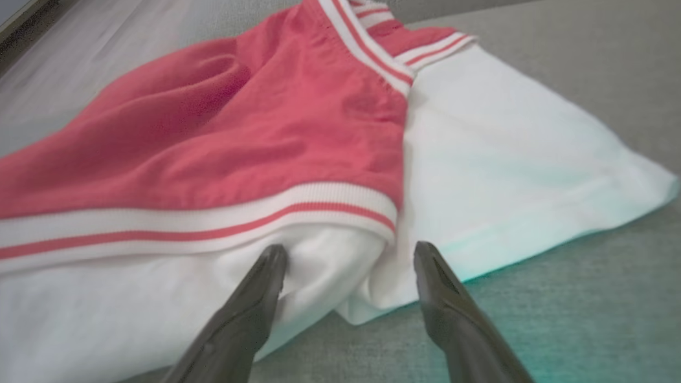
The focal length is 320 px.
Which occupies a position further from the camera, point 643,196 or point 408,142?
point 408,142

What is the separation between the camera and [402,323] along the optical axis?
0.093 m

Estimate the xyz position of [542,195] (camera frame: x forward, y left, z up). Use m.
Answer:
(0.110, -0.071, -0.001)

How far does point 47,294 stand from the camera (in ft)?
0.333

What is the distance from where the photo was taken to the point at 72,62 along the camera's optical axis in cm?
150.6

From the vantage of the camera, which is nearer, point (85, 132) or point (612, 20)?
point (85, 132)

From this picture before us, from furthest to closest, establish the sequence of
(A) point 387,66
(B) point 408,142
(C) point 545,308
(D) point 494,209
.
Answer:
(A) point 387,66
(B) point 408,142
(D) point 494,209
(C) point 545,308

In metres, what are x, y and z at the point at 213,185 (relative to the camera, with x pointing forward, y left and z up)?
(0.127, 0.050, 0.002)

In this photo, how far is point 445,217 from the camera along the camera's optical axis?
0.373 ft

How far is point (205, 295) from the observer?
0.342 ft

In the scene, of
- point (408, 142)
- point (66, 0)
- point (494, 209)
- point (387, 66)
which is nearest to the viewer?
point (494, 209)

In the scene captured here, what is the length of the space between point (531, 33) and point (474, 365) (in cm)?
18.6

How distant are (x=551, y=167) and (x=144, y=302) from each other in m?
0.149

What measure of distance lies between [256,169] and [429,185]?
0.069 metres

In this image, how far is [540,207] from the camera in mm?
107

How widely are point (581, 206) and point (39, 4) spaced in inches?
114.80

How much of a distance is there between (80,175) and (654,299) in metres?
0.200

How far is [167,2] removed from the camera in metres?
1.637

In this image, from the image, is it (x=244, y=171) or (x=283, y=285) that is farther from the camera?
(x=244, y=171)

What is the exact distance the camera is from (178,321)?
0.099 meters

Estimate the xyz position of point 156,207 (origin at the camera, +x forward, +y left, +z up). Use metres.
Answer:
(0.120, 0.069, -0.006)

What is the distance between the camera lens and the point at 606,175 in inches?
4.23
